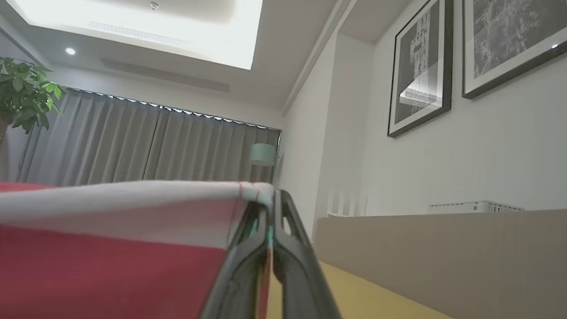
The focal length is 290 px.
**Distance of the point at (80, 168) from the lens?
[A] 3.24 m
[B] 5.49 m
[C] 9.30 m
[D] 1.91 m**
[A] 3.24 m

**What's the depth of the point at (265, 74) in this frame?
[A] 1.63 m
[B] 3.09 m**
[B] 3.09 m

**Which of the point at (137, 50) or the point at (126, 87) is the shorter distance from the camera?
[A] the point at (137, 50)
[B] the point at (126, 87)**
[A] the point at (137, 50)

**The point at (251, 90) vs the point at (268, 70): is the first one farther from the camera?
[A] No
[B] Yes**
[B] Yes

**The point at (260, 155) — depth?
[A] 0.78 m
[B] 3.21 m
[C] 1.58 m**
[B] 3.21 m

